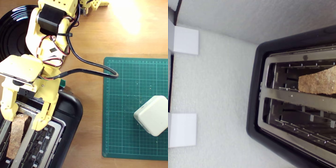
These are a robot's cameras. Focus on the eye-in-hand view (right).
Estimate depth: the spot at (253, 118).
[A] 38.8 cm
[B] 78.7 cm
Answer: [A] 38.8 cm
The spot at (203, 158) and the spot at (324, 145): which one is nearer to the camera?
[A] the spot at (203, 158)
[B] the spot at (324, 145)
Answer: [B] the spot at (324, 145)
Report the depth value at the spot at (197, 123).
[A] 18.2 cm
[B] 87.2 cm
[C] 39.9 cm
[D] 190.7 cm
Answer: [C] 39.9 cm
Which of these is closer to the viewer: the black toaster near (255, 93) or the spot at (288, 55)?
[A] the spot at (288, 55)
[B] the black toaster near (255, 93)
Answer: [A] the spot at (288, 55)
